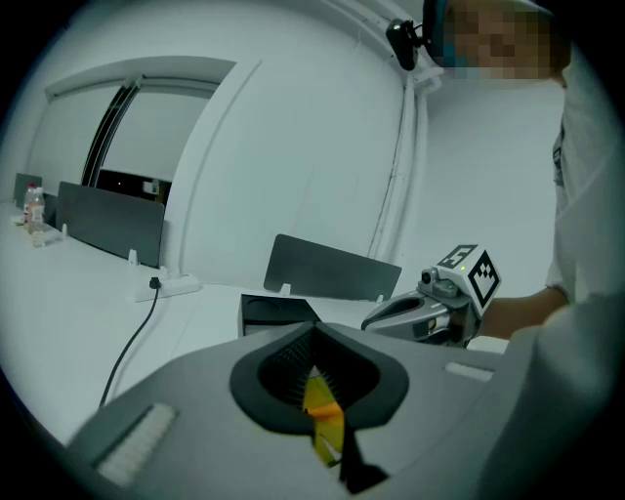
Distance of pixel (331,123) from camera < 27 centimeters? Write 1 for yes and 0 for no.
0

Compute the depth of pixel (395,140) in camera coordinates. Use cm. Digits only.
83.2

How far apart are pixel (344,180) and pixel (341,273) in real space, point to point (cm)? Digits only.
49.5

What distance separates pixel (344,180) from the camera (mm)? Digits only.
742

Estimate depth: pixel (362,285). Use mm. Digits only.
763

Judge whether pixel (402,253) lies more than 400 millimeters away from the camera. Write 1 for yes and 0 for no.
1

